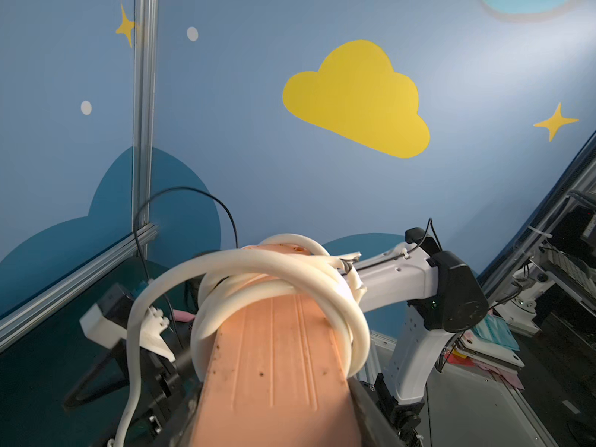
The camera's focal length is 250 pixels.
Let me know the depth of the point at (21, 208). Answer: Around 38.4 centimetres.
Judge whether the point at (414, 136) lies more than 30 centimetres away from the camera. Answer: Yes.
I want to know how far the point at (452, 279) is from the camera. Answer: Around 33.5 centimetres.
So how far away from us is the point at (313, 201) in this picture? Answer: Around 67.1 centimetres.
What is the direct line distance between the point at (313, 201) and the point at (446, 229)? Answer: Around 34.3 centimetres.
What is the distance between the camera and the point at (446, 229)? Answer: Around 67.9 centimetres.
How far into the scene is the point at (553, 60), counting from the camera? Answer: Around 55.0 centimetres.
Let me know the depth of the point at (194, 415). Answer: Around 6.8 centimetres.
